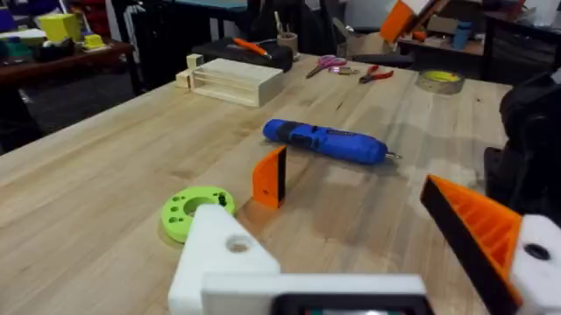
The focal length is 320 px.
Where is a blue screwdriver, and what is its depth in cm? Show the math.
Location: (347, 145)
Edges: (263, 129), (400, 156)
Span in pixels = √((400 − 263)² + (156 − 129)²) = 140 px
Real span ≈ 22.8 cm
Distance = focal length × real span ÷ span in pixels = 320 × 22.8 ÷ 140 = 52.1 cm
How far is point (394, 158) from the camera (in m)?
0.52
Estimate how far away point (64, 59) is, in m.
1.31
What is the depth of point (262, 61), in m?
0.77
